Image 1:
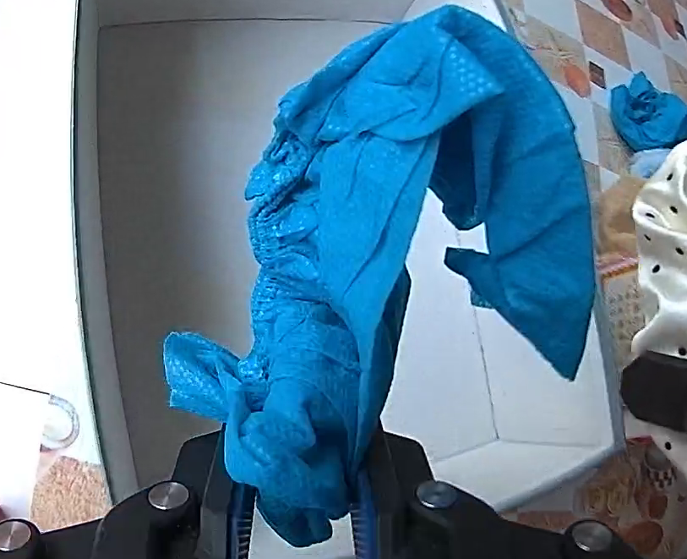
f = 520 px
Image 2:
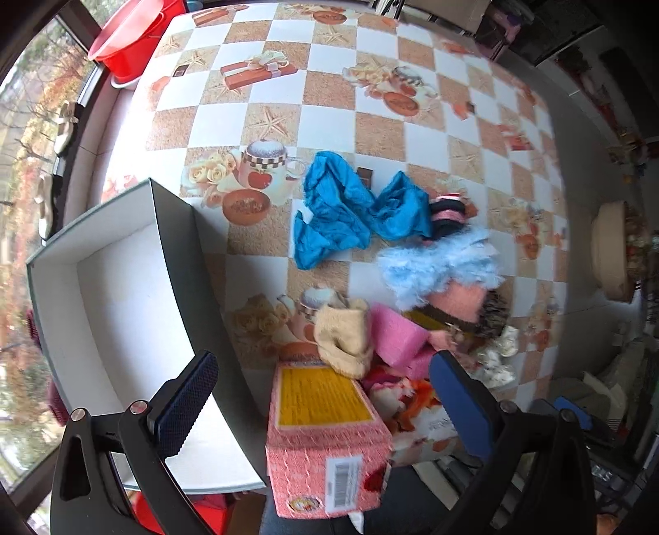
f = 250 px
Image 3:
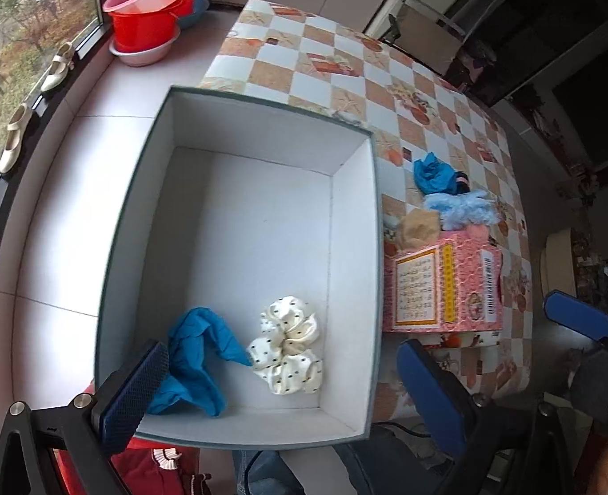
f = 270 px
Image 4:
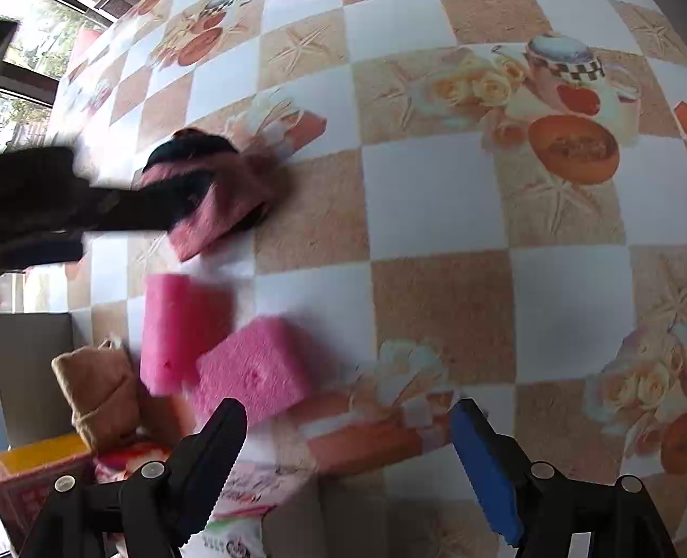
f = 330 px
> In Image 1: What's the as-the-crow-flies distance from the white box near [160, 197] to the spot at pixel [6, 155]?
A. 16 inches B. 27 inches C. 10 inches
B.
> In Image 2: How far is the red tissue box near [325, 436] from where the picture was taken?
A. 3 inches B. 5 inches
B.
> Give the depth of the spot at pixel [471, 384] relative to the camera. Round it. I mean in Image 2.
3 inches
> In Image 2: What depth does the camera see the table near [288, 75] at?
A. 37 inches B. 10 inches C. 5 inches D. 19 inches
B.
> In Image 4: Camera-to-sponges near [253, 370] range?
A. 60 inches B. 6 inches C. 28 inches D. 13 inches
B.
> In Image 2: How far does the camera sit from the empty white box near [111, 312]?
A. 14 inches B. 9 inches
B.
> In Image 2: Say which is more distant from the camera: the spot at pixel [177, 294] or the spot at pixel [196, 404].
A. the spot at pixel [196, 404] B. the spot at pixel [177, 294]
B.
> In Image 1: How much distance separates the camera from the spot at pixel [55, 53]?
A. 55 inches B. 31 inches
B.
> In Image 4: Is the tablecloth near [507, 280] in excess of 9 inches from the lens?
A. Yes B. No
B.
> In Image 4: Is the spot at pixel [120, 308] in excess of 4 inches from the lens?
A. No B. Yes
B.
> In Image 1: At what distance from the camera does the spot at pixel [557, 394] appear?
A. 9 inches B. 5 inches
A.
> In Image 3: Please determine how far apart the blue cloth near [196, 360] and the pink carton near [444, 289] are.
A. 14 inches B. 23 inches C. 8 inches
C.
